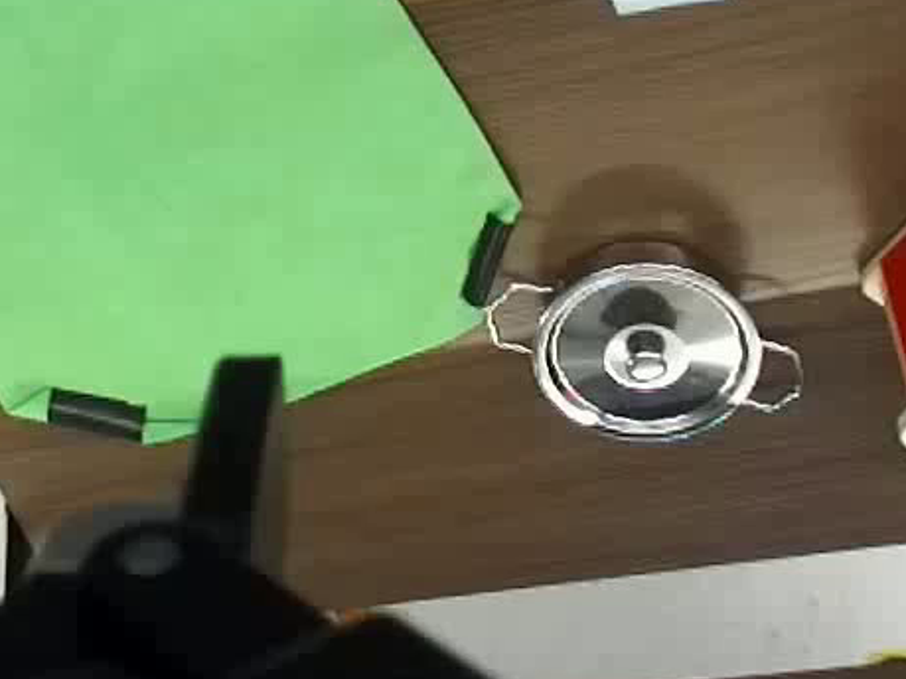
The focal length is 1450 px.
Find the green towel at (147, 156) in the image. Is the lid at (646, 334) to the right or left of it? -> Right
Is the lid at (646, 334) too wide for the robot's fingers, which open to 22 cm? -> No
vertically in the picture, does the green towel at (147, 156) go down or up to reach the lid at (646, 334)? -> Down
